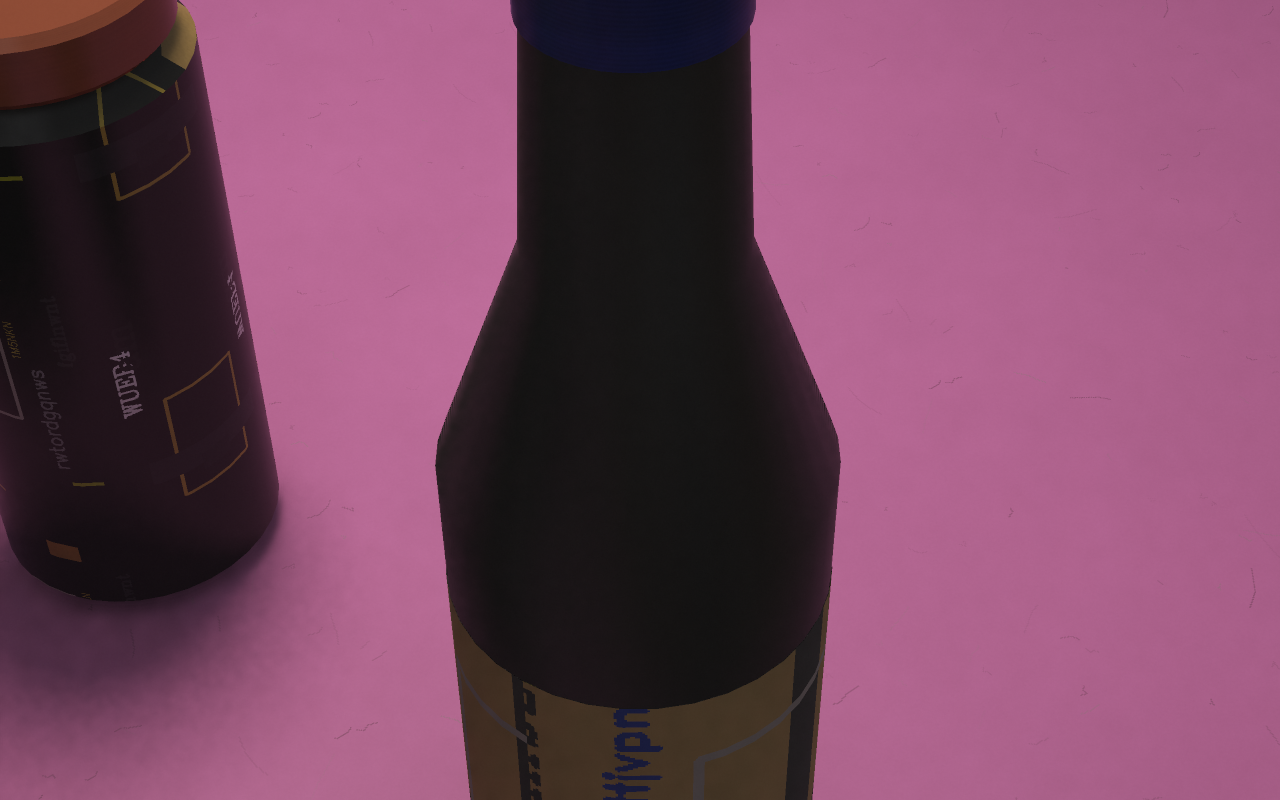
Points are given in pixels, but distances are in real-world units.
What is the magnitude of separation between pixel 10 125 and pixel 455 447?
5.26 inches

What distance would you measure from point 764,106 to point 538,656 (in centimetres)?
34.5

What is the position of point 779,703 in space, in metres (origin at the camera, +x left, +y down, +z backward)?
(-0.021, 0.046, -0.301)

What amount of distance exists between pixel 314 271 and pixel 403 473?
0.085 metres

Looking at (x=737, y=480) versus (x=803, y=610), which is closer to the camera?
(x=737, y=480)

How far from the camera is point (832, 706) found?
434 millimetres

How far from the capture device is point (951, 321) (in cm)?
52.9

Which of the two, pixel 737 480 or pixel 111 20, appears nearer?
pixel 737 480

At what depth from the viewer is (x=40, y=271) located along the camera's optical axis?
1.262ft

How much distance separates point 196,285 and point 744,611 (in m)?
0.174

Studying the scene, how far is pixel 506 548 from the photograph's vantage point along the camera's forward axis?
0.907ft

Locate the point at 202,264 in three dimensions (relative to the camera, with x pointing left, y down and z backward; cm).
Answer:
(9.0, -2.8, -40.7)

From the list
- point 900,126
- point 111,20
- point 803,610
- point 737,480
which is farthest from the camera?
point 900,126

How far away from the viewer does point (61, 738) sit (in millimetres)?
429

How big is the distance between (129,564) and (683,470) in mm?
214

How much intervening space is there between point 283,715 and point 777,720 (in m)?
0.164

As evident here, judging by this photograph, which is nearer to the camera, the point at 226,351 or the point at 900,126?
the point at 226,351

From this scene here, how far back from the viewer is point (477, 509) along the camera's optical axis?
279 millimetres

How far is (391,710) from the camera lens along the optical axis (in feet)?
1.423

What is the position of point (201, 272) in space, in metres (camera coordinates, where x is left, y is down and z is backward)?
(0.090, -0.026, -0.408)

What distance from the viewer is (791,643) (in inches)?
11.59

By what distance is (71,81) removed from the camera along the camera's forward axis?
0.363 metres

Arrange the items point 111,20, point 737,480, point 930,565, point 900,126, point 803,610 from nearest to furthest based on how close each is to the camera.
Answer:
point 737,480, point 803,610, point 111,20, point 930,565, point 900,126
